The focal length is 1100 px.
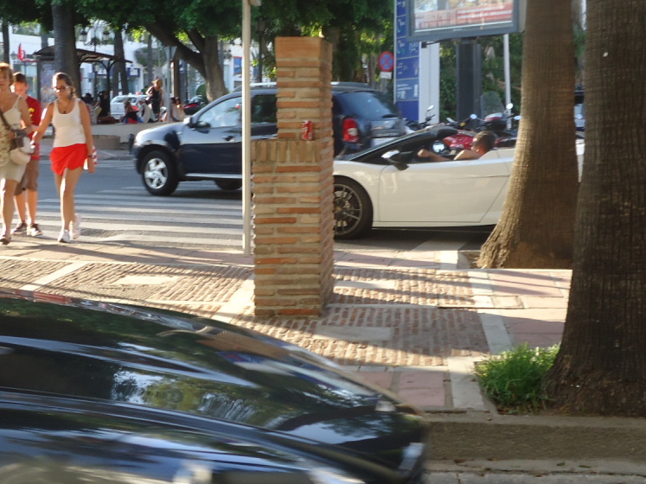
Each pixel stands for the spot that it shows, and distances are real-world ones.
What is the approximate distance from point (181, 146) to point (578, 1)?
875 inches

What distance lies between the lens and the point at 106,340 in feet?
10.7

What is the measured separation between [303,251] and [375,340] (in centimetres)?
102

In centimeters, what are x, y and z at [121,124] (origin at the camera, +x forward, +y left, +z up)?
(3631, 673, 394)

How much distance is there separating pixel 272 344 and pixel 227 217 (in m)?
10.4

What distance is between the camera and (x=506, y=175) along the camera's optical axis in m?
11.8

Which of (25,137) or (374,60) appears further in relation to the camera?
(374,60)

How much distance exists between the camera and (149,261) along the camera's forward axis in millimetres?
10258

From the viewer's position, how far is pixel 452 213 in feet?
39.3

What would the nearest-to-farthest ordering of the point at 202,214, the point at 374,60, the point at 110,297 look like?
the point at 110,297 → the point at 202,214 → the point at 374,60

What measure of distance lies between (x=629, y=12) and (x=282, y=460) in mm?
3291

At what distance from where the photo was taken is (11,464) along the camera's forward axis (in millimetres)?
2456

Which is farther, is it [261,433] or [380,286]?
[380,286]

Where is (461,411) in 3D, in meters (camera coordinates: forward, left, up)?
(5.18, -0.65, -0.80)

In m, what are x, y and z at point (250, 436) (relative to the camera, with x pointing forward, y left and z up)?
(2.74, 0.18, -0.49)

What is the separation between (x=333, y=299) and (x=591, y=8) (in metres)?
3.50

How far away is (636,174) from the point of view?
5151 mm

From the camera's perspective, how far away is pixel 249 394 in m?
3.05

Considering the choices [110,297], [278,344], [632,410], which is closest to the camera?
[278,344]

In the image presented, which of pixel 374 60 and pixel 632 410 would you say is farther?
pixel 374 60

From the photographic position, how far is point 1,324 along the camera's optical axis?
3235 millimetres

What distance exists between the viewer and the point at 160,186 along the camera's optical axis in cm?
1708

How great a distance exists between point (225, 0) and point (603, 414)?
2241 centimetres
